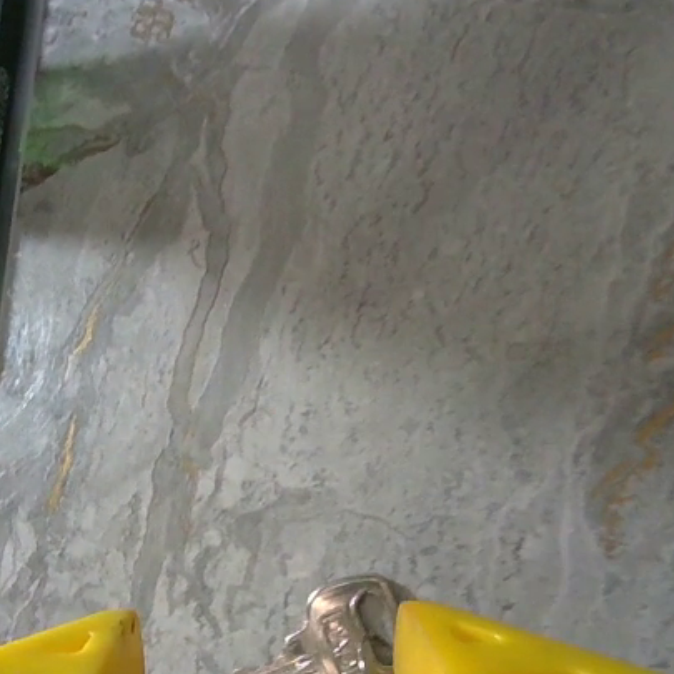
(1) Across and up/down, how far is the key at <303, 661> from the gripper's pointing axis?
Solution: 0.8 cm right / 4.0 cm down
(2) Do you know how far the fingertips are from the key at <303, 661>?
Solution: 5.2 cm
